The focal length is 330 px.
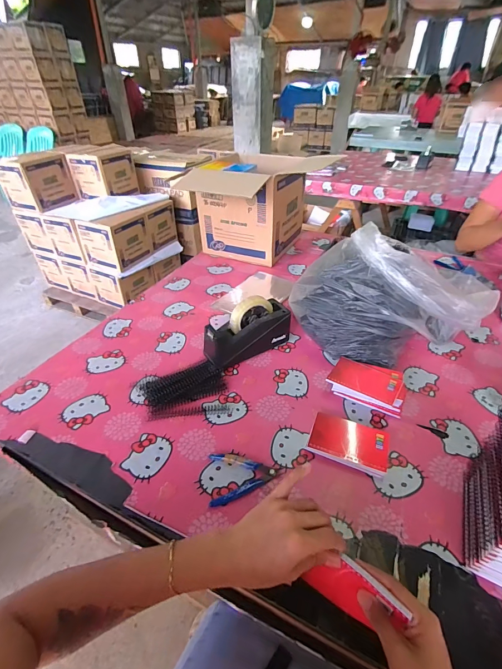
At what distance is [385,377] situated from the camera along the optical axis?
0.669 m

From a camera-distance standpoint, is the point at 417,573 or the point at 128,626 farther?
the point at 128,626

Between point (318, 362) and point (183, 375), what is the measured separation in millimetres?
309

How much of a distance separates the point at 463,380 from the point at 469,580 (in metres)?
0.406

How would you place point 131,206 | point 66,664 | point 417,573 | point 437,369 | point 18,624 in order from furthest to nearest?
point 131,206 → point 66,664 → point 437,369 → point 417,573 → point 18,624

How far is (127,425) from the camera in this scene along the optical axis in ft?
2.059

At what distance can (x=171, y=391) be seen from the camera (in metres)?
0.675

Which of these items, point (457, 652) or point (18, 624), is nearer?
point (18, 624)

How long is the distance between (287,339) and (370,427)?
287 mm

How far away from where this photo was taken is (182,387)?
68.3 cm

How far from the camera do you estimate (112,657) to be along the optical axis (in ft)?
3.417

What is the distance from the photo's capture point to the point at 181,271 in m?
1.157

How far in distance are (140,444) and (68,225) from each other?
6.884ft

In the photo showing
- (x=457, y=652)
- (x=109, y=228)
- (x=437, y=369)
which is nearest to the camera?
(x=457, y=652)

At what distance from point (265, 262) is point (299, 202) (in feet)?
0.896

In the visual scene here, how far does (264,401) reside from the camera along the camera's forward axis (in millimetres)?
670

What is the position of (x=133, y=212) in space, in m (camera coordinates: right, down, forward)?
(-0.785, -0.820, 2.182)

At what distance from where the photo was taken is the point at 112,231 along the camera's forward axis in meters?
2.040

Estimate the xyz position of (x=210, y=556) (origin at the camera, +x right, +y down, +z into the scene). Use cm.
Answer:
(-4.3, 23.5, 34.8)

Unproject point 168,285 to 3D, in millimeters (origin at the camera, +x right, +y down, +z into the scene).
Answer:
(-268, -160, 1056)

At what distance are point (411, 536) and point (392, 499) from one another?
54mm

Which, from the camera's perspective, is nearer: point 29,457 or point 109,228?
point 29,457

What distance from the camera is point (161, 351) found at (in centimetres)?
79.9
